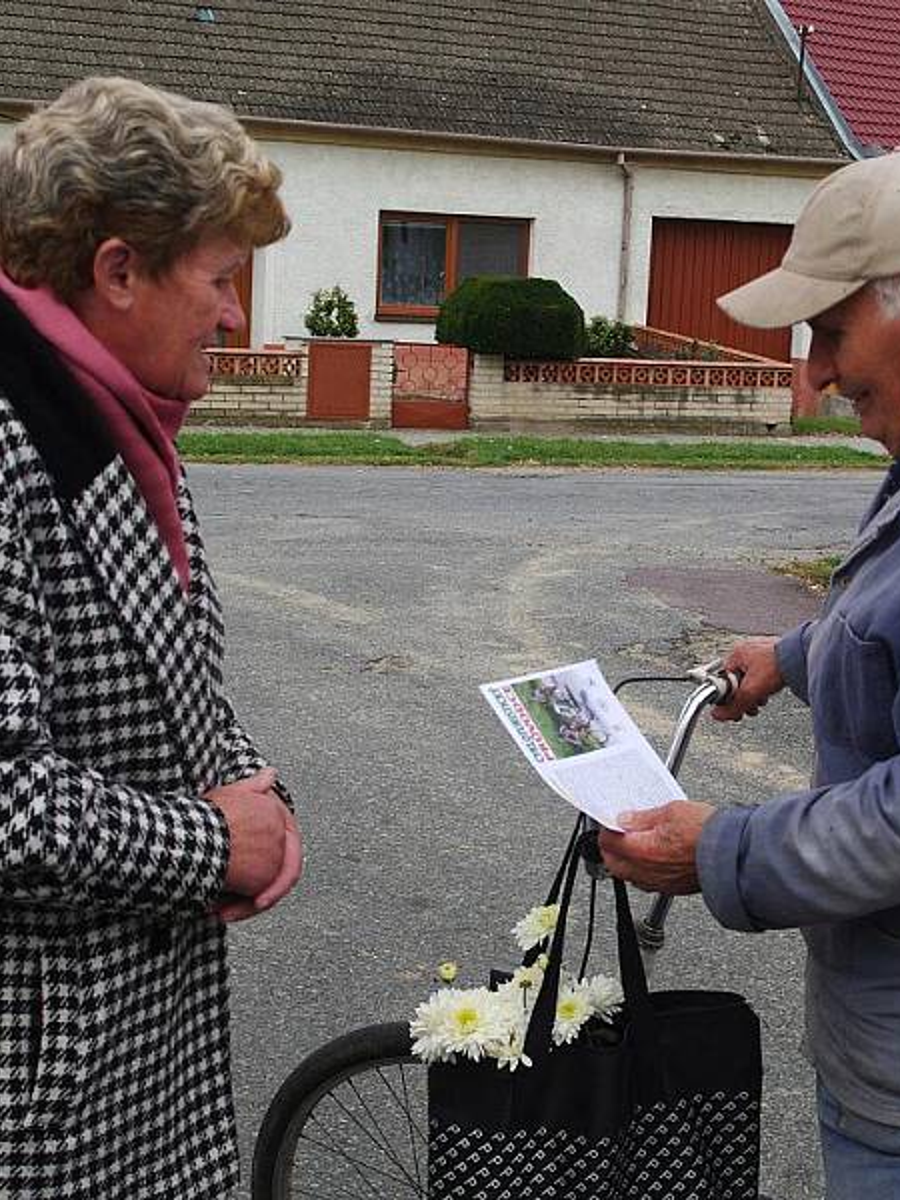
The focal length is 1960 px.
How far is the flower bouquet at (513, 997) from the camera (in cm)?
277.3
